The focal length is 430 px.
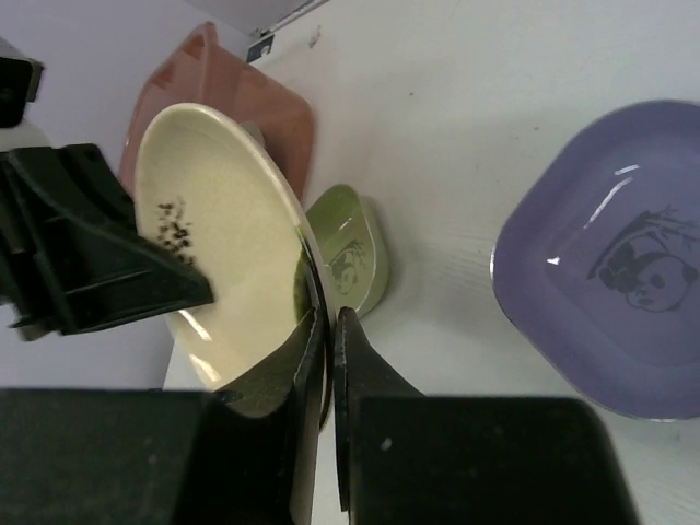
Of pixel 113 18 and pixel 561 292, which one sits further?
pixel 113 18

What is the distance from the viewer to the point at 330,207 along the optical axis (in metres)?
0.454

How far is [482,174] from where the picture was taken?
0.336 metres

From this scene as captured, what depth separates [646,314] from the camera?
231mm

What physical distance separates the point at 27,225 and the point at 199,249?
0.090 m

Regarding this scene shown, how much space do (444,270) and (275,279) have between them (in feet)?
0.641

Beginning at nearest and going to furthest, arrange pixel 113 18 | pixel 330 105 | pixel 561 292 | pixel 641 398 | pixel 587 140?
1. pixel 641 398
2. pixel 587 140
3. pixel 561 292
4. pixel 330 105
5. pixel 113 18

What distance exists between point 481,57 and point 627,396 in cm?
28.4

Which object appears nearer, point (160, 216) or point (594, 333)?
point (160, 216)

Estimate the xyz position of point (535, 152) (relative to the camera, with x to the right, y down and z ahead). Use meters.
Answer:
(0.132, -0.083, 0.304)

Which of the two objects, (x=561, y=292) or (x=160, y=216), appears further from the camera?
(x=561, y=292)

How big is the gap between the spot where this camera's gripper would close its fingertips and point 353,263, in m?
0.292

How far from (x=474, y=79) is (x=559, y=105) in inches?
3.55

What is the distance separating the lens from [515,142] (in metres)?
0.318

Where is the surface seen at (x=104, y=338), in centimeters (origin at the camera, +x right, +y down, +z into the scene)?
(-46.3, 13.1, 79.9)

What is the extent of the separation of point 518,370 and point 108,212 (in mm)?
271

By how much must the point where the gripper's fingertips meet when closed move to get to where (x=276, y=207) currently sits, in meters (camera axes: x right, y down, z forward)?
(-0.023, -0.041, 0.022)

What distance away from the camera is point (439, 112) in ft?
1.269

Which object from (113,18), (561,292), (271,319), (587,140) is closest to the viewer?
(271,319)

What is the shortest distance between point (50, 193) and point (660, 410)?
1.041ft

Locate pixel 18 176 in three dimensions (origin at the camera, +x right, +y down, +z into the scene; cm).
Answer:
(-16.7, -4.6, 21.3)

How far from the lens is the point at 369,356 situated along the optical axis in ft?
0.322

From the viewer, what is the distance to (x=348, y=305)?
43.3cm

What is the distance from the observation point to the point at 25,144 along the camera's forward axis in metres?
0.237

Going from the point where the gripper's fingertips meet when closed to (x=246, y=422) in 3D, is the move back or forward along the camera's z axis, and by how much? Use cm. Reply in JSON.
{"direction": "back", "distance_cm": 10.6}

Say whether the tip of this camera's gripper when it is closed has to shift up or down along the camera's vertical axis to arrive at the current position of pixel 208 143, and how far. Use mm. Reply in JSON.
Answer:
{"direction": "up", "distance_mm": 70}

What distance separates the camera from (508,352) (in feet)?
0.961
